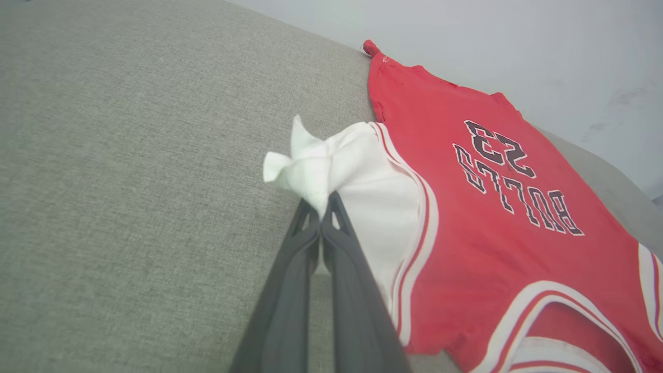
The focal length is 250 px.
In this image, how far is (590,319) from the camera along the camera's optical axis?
19.1 centimetres

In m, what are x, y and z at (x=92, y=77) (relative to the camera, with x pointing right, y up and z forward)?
(-0.185, 0.079, 0.190)

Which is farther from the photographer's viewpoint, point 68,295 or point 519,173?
point 519,173

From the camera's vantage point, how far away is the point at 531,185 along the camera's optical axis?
0.946ft

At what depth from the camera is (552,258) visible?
222 mm

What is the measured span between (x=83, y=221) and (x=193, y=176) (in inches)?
2.42

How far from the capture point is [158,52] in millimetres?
233

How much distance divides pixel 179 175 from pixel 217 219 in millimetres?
40

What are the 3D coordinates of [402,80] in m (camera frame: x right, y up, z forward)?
(0.105, 0.141, 0.363)

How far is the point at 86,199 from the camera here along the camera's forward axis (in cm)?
14.1

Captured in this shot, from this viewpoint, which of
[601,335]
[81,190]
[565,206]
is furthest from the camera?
[565,206]

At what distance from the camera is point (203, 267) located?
0.141m

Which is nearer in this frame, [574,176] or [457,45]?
[574,176]

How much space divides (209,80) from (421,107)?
0.812 ft

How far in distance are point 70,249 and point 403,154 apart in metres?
0.244

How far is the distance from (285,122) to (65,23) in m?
0.243

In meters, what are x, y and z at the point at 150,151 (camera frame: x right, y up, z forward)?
(-0.119, 0.018, 0.168)

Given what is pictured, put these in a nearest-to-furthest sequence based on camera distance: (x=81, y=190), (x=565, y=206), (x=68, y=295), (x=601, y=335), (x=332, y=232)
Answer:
(x=332, y=232), (x=68, y=295), (x=81, y=190), (x=601, y=335), (x=565, y=206)

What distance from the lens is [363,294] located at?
62mm

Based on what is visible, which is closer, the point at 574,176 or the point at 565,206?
the point at 565,206

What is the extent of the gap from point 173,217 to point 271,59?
21.0cm

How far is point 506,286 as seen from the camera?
0.602 ft

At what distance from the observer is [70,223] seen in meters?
0.132
